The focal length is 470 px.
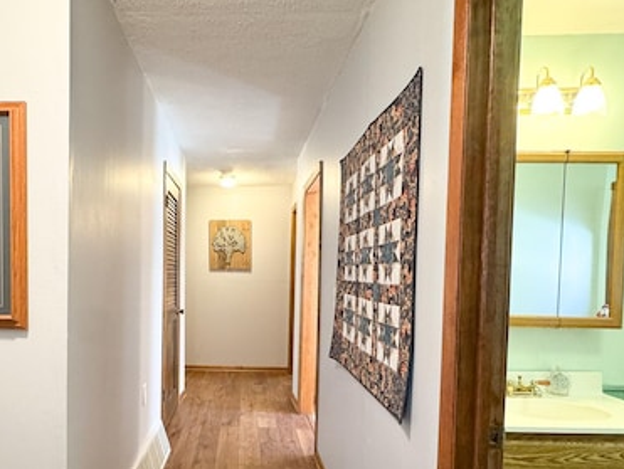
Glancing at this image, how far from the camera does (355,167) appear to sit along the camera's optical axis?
219 cm

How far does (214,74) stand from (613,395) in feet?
8.10

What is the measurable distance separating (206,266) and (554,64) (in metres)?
4.25

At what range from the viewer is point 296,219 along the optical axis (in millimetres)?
4947

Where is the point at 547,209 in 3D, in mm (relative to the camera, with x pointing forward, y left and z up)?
(2296, -992, 89)

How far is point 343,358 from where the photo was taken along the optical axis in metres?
2.21

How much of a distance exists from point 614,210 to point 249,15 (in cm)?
176

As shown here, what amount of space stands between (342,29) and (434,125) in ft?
3.63

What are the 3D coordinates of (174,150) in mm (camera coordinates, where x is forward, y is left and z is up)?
(3746, 1132, 671)

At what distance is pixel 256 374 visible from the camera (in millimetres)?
5577

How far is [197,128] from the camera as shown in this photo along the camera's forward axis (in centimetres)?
356

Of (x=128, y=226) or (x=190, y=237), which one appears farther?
(x=190, y=237)

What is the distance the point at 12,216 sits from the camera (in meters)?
1.32

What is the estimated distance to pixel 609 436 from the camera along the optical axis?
1.77 meters

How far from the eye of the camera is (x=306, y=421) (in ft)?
13.0

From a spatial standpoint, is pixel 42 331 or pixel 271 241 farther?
pixel 271 241

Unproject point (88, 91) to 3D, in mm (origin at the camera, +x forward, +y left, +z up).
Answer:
(1599, 791, 500)

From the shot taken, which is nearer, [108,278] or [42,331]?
[42,331]

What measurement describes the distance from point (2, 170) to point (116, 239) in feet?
2.30

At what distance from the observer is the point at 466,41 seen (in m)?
1.19

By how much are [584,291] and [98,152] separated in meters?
2.11

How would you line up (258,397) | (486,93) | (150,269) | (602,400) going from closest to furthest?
(486,93), (602,400), (150,269), (258,397)

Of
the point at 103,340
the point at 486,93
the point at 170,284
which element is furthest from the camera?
the point at 170,284
